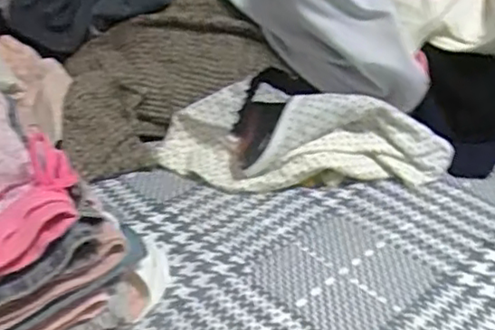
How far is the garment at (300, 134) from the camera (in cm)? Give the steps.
Opposite edges: (170, 123), (447, 166)
Real span ≈ 36.4 cm
Span in pixels = √((447 - 170)² + (166 - 123)²) = 280 px
Focal length ≈ 630 px
Depth = focal length · real span / span in pixels = 630 · 36.4 / 280 = 81.9 cm
